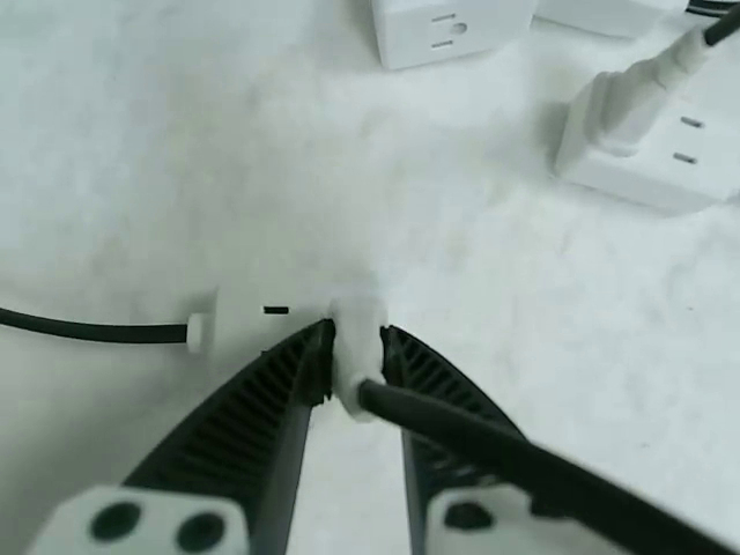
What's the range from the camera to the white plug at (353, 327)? ~0.132 m
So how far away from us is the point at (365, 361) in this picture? ~0.122 m
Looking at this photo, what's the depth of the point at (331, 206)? ~0.167 m
